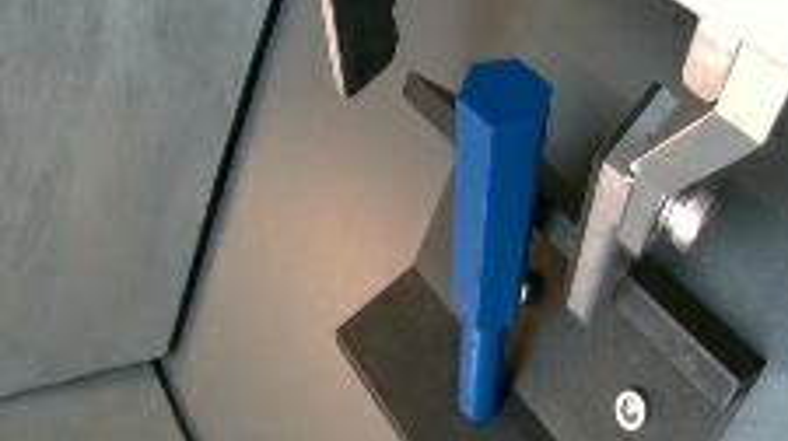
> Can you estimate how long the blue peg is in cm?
about 9.5cm
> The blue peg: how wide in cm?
about 1.8cm
